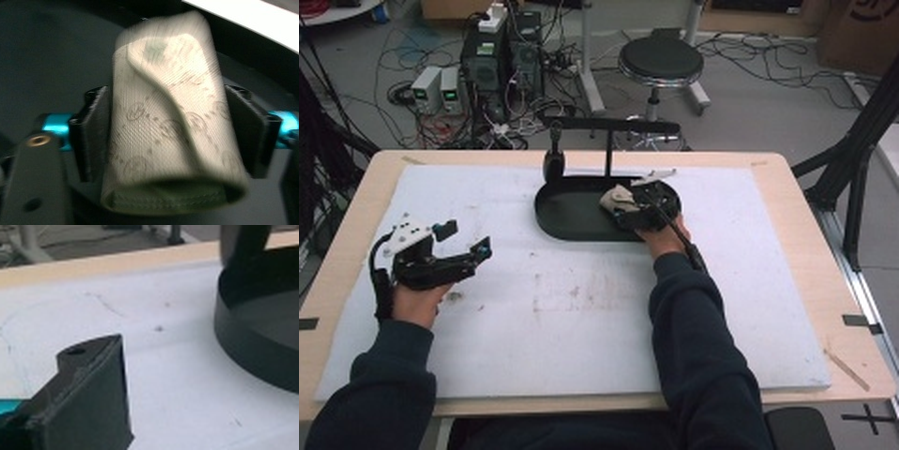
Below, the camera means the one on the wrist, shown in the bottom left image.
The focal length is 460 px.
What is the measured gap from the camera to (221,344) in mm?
302

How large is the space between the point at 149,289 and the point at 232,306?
0.224 feet

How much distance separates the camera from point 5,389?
272mm

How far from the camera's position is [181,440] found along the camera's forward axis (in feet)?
0.77

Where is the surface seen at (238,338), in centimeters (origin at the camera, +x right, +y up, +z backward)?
(5.4, -0.1, -27.8)

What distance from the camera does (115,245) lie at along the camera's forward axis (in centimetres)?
205.6

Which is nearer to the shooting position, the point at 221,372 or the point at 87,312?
the point at 221,372

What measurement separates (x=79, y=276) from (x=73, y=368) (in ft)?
1.00

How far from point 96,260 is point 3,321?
0.12 meters

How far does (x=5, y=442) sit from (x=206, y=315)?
0.903 ft

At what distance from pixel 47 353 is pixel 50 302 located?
0.210ft

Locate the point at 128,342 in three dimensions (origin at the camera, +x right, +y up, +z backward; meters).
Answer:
(-0.012, -0.004, -0.308)

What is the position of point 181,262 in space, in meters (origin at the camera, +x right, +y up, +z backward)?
(0.029, 0.066, -0.413)

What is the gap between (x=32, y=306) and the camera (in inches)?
13.69

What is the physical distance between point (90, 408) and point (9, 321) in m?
0.26

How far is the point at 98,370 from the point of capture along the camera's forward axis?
3.51 inches

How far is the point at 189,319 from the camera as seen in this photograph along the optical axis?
1.094 ft

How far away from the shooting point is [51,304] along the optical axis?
0.35m

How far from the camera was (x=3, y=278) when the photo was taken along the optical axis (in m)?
0.39
